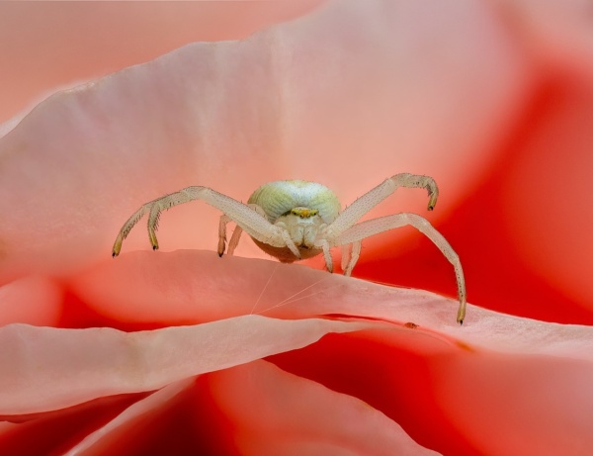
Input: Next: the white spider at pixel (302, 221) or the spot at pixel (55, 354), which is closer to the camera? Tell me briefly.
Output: The spot at pixel (55, 354) is the nearer one.
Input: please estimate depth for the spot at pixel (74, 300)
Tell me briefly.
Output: Roughly 5.6 cm.
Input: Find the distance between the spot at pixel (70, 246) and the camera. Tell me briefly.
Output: That's 5.6 cm.
